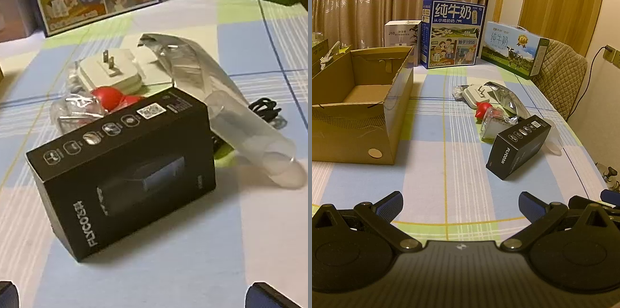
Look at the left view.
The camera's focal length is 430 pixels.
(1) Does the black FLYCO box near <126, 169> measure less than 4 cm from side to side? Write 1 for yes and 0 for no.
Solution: 0
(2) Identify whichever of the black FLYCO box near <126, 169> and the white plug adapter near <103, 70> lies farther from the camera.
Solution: The white plug adapter
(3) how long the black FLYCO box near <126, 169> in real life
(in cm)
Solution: Approximately 13.1 cm
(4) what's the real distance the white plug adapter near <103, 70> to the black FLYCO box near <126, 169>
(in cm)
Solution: Approximately 23.1 cm
